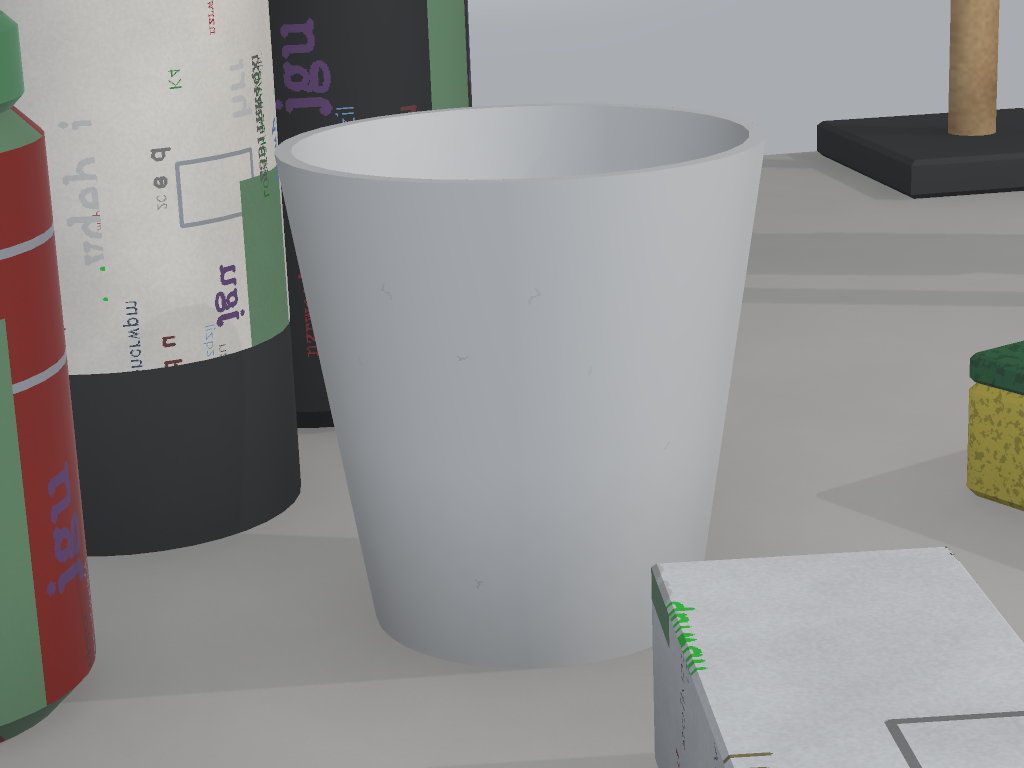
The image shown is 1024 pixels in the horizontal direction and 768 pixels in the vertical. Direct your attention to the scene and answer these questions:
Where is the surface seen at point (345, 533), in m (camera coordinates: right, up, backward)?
(-0.036, -0.032, -0.437)

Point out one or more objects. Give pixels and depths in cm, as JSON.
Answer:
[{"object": "cup", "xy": [525, 358], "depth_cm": 34.0}]

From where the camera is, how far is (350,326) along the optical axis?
352mm

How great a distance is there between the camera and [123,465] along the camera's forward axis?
42.4cm

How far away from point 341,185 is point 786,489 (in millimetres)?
157

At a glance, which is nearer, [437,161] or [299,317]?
[437,161]

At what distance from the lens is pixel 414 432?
1.155 feet

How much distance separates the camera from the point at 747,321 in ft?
1.98

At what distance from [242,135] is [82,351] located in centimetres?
5.6

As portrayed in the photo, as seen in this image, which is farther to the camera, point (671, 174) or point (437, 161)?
point (437, 161)

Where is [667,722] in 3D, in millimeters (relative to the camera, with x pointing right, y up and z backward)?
(24, -51, -308)

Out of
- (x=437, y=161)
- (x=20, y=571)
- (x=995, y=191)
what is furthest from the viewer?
(x=995, y=191)

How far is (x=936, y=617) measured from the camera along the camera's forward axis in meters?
0.29

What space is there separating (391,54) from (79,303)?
115mm

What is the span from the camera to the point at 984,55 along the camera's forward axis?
0.81 meters

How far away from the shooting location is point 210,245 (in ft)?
1.38

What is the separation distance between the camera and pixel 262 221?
434mm
